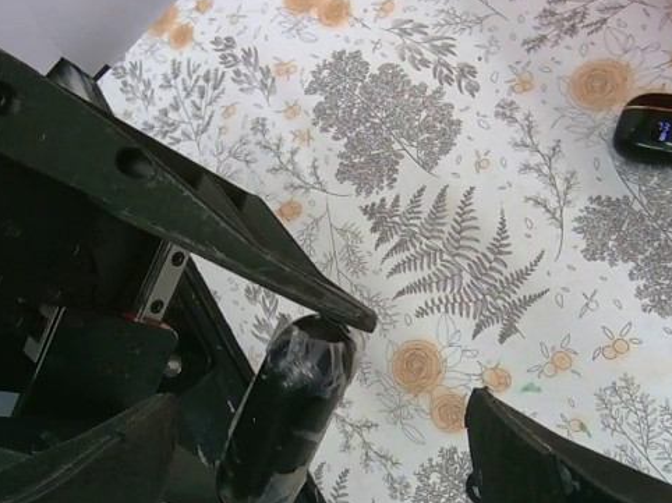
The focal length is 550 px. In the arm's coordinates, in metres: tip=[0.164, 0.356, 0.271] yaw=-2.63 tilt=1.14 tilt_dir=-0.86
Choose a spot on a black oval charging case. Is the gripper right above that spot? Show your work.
Black oval charging case: pixel (662, 127)
Spot straight below the gripper: (321, 405)
Offset right in the image ≈ 0.133 m
Offset up in the image ≈ 0.192 m
Image right, in the arm's axes = (cos(yaw), sin(yaw)) = (cos(-2.63), sin(-2.63)) = (-0.872, -0.490)
Image up, in the arm's axes = (-sin(yaw), cos(yaw)) = (0.490, -0.872)
Move = offset right · image right + offset up · image up = 0.133 · (-0.872, -0.490) + 0.192 · (0.490, -0.872) = (-0.022, -0.233) m
New position = tip + move = (0.164, 0.356) + (-0.022, -0.233) = (0.142, 0.123) m
Length of the move = √((-0.022)² + (-0.233)²) = 0.234 m
Lined up (within 0.02 m)? 0.234 ≥ 0.02, so no
